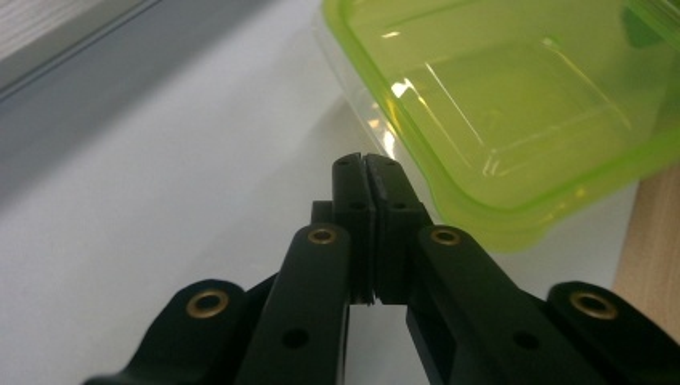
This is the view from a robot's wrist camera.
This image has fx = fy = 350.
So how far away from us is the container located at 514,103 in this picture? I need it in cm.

17.7

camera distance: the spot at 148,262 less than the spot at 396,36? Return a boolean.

True

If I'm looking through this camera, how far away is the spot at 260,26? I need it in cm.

18.0

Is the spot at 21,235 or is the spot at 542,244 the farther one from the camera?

spot at 542,244

